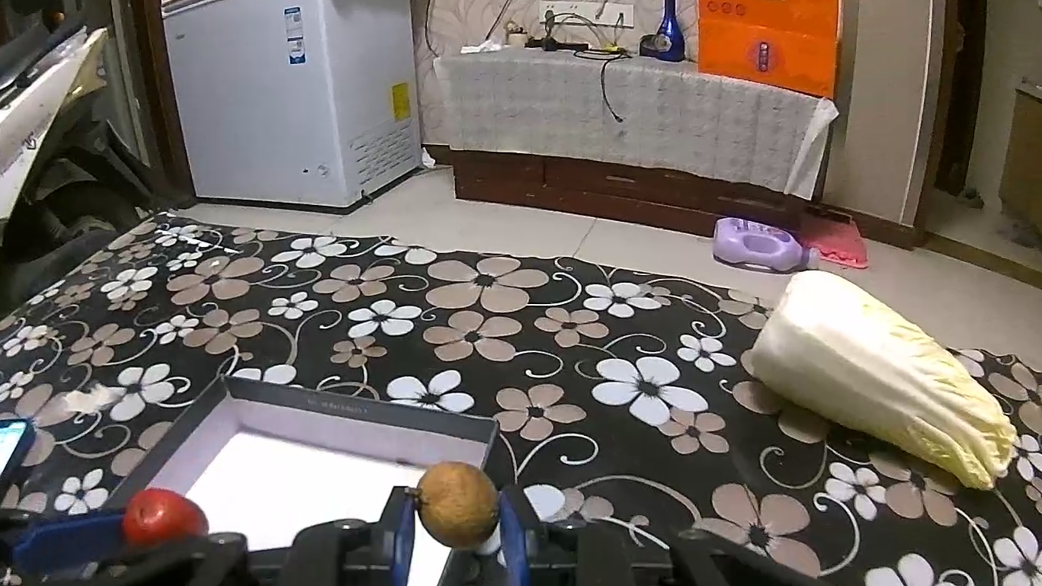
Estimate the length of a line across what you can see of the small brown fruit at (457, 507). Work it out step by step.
Actual span ~ 2.1 cm
Endpoints: (457, 462), (457, 548)
Apparent span = 548 - 462 = 86 px
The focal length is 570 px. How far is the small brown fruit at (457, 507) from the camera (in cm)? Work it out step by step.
Distance from the camera = focal length * actual span / apparent span = 570 * 2.1 / 86 = 13.9 cm
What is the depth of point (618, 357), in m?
0.384
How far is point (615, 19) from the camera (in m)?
1.665
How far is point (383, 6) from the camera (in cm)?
170.1
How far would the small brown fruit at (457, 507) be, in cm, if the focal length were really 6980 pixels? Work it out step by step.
Distance from the camera = focal length * actual span / apparent span = 6980 * 2.1 / 86 = 170.4 cm
